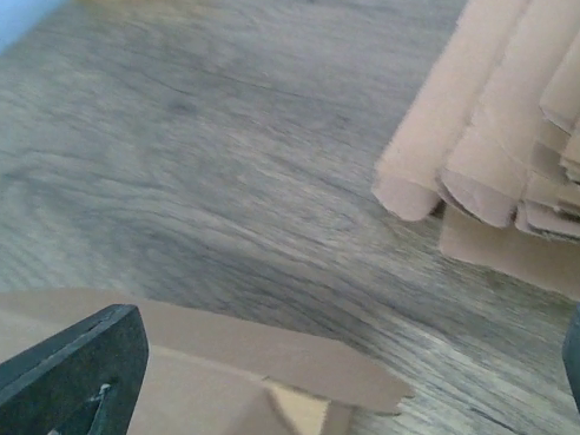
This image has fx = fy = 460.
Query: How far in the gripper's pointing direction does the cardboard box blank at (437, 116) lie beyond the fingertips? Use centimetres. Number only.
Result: 29.3
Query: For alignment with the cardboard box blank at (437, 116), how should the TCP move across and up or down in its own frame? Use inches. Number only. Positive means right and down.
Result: (2.7, 2.1)
